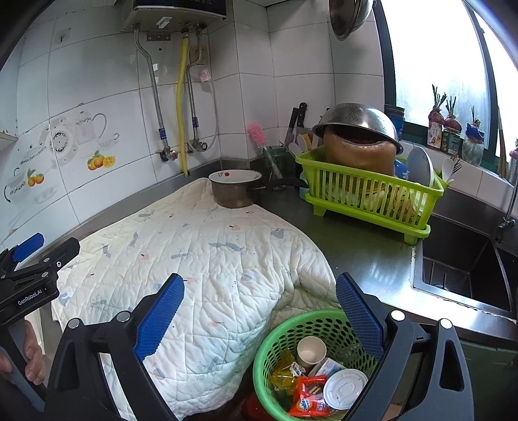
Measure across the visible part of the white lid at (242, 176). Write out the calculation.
Actual size ~ 18.9 cm
Edge pixels: (208, 176), (261, 176)
Size in the image = 261 - 208 = 53 px
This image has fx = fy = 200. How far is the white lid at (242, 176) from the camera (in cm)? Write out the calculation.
Depth = focal length * actual size / size in the image = 200 * 18.9 / 53 = 71.3 cm
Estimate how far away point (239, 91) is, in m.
0.636
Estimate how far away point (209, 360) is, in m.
0.265
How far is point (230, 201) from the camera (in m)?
0.661
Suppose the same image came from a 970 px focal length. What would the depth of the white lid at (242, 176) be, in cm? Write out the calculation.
Depth = focal length * actual size / size in the image = 970 * 18.9 / 53 = 345.9 cm
